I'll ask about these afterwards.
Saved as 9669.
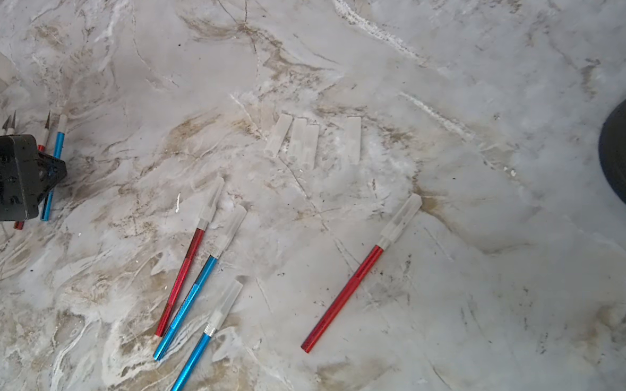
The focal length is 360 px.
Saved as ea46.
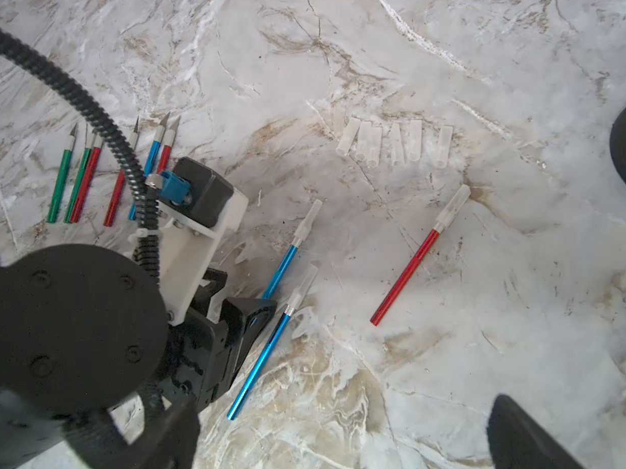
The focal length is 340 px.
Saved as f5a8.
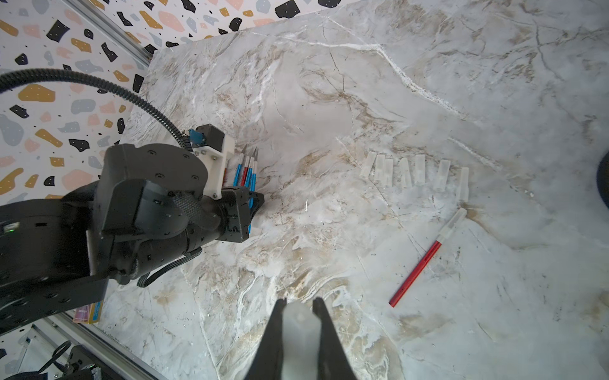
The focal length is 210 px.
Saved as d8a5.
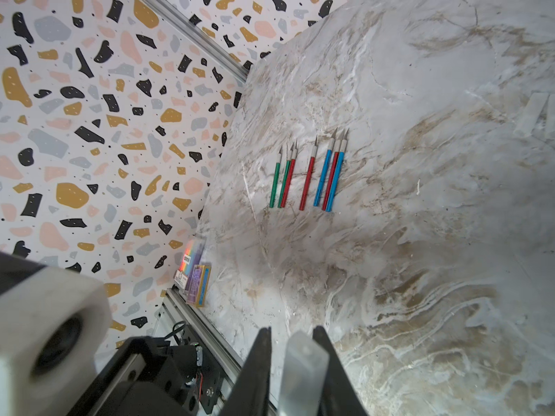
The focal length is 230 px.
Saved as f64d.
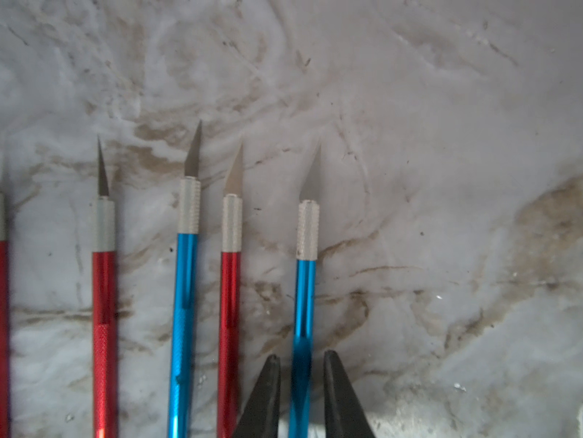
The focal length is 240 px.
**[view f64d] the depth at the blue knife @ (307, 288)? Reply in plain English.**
The camera is 9.3cm from the blue knife @ (307, 288).

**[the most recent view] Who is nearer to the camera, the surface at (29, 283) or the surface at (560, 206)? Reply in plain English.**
That's the surface at (560, 206).

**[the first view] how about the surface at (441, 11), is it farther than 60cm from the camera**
no

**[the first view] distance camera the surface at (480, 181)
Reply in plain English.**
The camera is 31.2cm from the surface at (480, 181).

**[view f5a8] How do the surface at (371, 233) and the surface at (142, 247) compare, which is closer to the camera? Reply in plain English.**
That would be the surface at (142, 247).

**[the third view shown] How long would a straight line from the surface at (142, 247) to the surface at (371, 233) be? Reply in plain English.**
About 26.3cm, straight-line.

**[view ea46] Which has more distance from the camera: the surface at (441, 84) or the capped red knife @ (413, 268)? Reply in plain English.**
That's the surface at (441, 84).

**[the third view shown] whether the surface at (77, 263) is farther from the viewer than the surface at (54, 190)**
no

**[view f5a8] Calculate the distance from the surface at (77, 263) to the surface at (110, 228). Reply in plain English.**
That's roughly 3.4cm.

